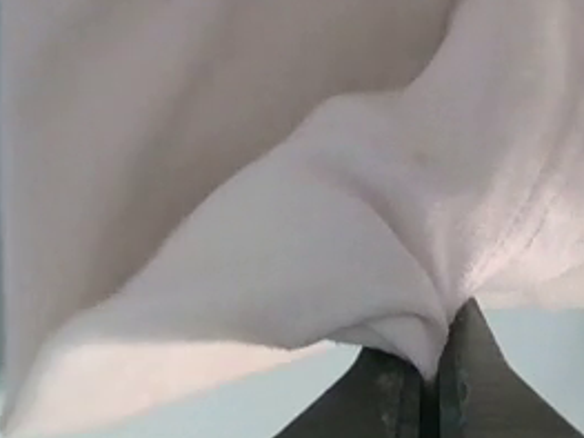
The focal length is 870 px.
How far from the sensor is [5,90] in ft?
0.620

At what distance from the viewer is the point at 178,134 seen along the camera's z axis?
0.212 metres

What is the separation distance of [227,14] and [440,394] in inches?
5.00

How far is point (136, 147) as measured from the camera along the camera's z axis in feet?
0.682

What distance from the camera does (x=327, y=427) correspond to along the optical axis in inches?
3.50

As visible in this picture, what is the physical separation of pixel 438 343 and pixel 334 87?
0.399ft

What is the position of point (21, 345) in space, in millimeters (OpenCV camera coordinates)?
(-62, 29, 214)

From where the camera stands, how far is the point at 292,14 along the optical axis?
21.1 cm

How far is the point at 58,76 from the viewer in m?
0.192

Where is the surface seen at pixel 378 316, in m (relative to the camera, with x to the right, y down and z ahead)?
(0.013, 0.014, 0.124)

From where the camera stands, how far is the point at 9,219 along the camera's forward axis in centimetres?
20.2

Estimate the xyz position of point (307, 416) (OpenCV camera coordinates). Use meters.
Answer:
(0.002, 0.021, 0.094)

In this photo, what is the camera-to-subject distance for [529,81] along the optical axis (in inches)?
6.73

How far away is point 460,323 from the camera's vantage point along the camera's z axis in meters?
0.125
